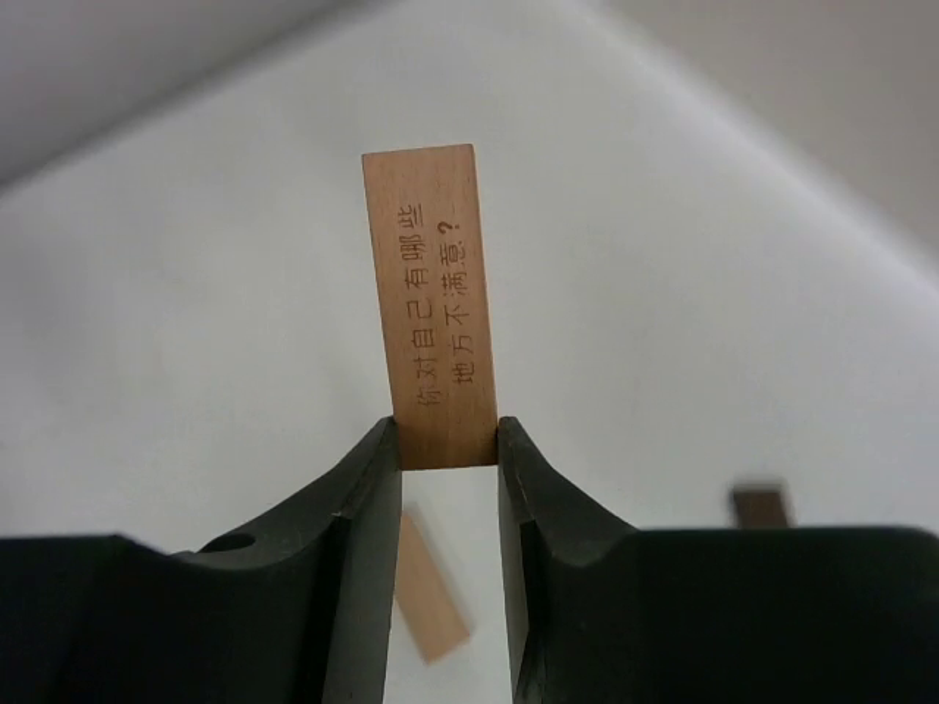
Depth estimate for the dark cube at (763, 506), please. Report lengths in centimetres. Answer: The depth is 37.9 cm.
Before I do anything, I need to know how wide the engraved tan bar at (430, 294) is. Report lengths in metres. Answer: It measures about 0.025 m.
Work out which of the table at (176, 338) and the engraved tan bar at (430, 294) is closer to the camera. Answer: The engraved tan bar is in front.
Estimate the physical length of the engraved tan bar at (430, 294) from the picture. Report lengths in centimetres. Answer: About 7.5 cm, I think.
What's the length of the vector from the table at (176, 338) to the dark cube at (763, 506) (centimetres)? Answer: About 46.1 cm, straight-line.
